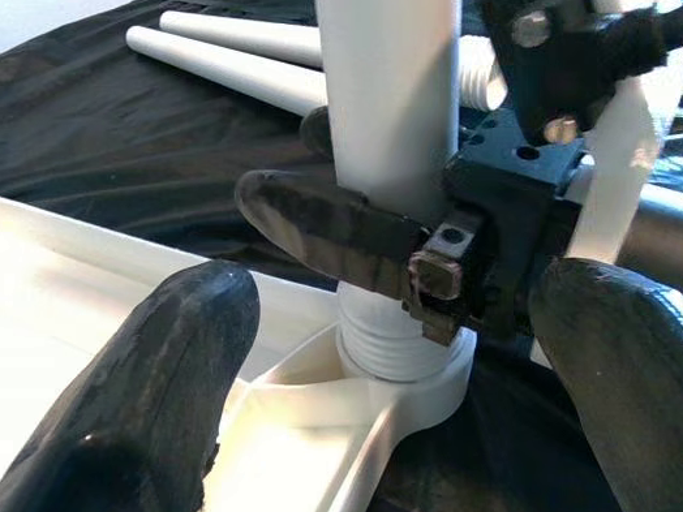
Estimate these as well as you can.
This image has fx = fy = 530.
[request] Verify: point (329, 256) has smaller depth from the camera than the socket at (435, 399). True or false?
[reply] true
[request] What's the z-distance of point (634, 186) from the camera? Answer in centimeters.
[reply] around 10.8 cm
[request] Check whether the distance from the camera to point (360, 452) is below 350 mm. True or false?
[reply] true
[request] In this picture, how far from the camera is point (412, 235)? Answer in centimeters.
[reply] around 12.6 cm
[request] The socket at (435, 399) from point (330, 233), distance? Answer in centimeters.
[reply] around 8.5 cm
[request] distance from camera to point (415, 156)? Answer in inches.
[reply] around 4.9 in
